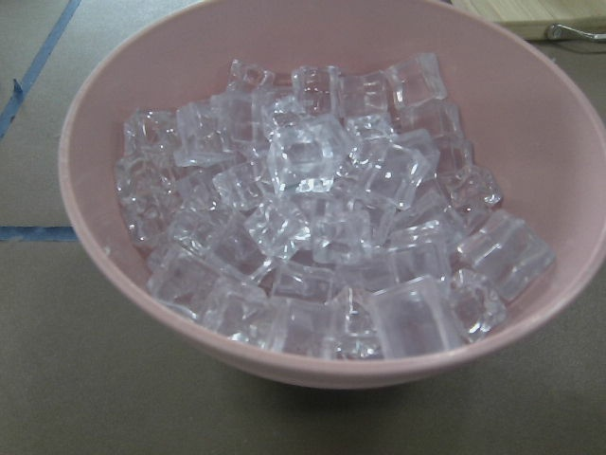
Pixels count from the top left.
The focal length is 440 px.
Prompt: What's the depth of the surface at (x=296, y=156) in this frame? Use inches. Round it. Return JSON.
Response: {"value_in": 8}

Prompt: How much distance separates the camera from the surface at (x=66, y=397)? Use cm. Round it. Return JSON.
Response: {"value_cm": 20}

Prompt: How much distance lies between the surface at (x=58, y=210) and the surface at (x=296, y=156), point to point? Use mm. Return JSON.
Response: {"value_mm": 157}

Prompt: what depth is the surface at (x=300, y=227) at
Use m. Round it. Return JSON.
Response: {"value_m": 0.19}

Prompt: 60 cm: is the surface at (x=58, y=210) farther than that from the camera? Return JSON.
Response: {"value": false}

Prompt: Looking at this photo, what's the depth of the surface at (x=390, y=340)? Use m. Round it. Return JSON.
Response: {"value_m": 0.15}

